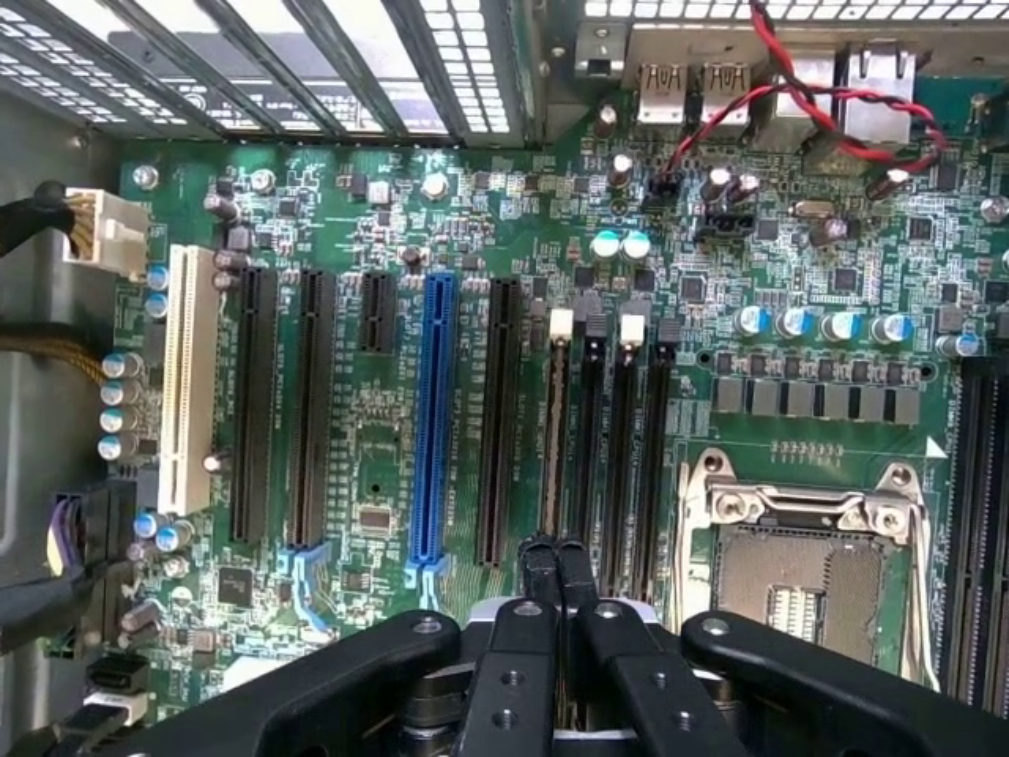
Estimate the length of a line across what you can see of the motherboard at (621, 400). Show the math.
Physical size ≈ 28.0 cm
Opposite edges: (103, 421), (996, 385)
Apparent size = √((996 − 103)² + (421 − 385)²) = 894 px
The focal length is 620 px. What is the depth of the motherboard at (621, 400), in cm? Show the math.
Depth = focal length × physical size ÷ apparent size = 620 × 28.0 ÷ 894 = 19.4 cm
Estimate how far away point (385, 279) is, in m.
0.194
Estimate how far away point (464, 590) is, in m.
0.202
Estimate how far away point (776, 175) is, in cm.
19.0
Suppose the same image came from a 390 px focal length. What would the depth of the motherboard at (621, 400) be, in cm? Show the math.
Depth = focal length × physical size ÷ apparent size = 390 × 28.0 ÷ 894 = 12.2 cm
